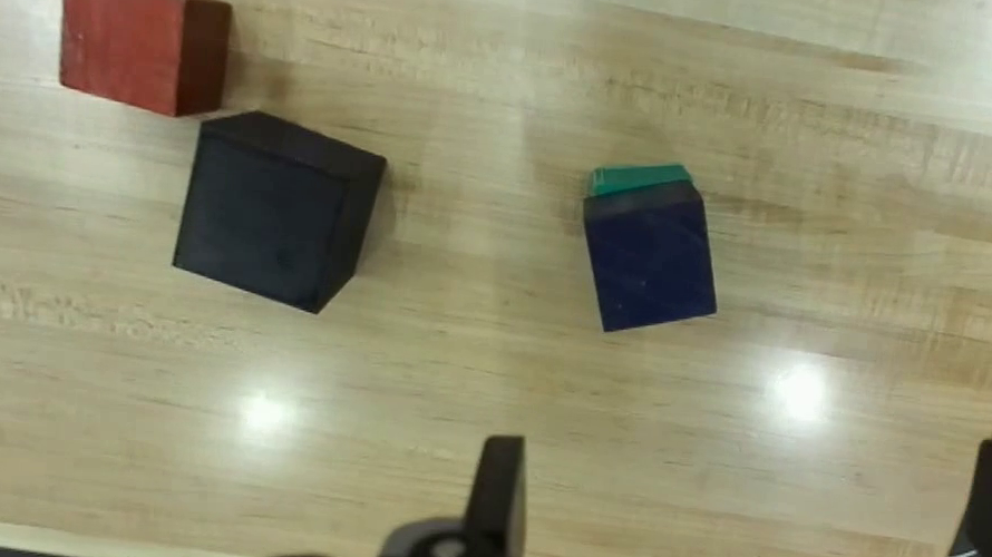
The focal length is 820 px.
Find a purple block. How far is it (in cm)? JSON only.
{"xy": [653, 261], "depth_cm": 33.4}
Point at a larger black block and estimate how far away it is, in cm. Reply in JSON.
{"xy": [270, 215], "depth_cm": 35.5}
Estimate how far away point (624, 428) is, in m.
0.471
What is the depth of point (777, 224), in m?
0.429
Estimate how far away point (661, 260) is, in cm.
33.4
